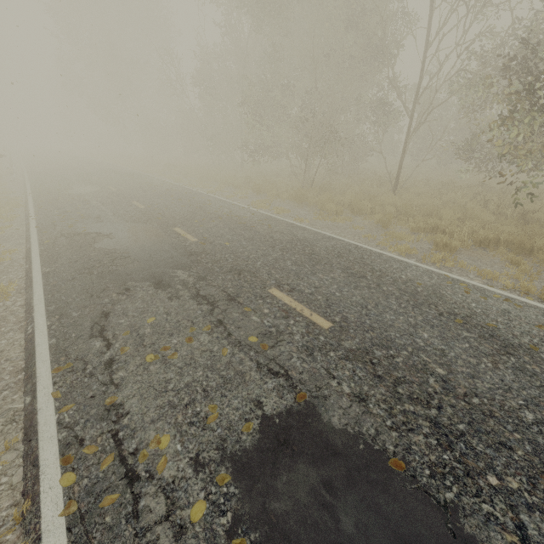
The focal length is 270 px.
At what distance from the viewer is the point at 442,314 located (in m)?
4.65

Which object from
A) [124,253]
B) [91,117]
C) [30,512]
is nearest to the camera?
[30,512]

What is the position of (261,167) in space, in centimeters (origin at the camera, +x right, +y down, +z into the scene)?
(-86, -842, 2198)

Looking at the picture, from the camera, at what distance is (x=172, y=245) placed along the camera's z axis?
24.7 feet

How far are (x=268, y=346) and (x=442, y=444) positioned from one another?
223cm

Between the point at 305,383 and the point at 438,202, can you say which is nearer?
the point at 305,383

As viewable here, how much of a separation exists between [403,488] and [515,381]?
86.1 inches

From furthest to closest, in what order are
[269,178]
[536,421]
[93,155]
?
[93,155] → [269,178] → [536,421]

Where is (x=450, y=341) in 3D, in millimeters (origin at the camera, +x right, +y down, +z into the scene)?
(2634, 1025, 4023)

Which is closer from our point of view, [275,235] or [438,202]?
[275,235]

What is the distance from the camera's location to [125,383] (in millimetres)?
3482

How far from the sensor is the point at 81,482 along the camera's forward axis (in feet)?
8.34

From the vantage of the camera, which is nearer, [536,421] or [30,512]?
[30,512]

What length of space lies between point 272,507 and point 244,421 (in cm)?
83

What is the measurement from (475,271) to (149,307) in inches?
290

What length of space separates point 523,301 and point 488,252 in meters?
2.95

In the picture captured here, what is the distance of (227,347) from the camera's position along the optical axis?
3973 mm

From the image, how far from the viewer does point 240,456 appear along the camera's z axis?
8.75 ft

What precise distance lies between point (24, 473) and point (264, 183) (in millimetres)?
14371

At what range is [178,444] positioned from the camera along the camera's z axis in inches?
110

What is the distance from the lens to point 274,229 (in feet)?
28.7

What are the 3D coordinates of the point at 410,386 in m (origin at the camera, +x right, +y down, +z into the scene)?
(1.69, 1.39, 3.31)
